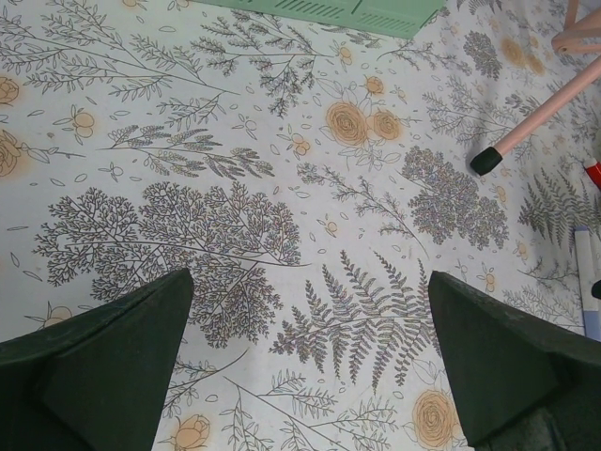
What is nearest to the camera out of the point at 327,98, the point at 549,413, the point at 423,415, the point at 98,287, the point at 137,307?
the point at 549,413

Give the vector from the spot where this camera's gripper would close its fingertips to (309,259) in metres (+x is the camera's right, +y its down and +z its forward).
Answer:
(0.003, 0.004, 0.136)

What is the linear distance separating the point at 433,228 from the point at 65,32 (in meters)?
0.302

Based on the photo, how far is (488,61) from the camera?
0.451m

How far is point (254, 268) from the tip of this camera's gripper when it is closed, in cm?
12.2

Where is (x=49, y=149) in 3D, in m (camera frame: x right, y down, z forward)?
(-0.144, -0.043, 0.235)

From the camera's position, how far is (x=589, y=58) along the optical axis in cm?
56.4

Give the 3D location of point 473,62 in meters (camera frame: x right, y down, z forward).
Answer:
(0.191, -0.180, 0.438)

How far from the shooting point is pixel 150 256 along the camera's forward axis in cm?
24.2

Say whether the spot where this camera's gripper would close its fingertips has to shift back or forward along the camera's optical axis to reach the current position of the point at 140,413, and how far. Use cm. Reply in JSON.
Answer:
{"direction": "back", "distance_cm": 4.1}

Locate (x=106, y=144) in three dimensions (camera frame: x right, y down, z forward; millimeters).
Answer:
(-118, -49, 249)

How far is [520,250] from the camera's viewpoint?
0.384 m

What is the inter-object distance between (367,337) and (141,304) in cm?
20.9

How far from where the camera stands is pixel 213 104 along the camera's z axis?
0.942ft

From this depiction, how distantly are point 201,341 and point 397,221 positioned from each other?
0.179 metres

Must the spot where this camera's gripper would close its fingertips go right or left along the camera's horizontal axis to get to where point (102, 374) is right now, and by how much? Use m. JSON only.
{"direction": "left", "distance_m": 0.046}

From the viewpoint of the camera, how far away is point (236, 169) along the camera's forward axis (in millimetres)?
281

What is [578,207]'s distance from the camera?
0.447m

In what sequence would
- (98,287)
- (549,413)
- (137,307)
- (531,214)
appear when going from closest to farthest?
(549,413) < (137,307) < (98,287) < (531,214)

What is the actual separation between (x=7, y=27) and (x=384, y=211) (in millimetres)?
276

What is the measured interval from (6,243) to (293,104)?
20.8 centimetres

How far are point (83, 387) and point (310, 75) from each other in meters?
0.300

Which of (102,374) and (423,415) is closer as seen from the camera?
(102,374)

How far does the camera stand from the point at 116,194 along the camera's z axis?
0.799ft

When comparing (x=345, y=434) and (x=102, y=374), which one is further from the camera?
(x=345, y=434)

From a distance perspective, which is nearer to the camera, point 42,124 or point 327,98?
point 42,124

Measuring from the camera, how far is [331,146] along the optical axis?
0.321 m
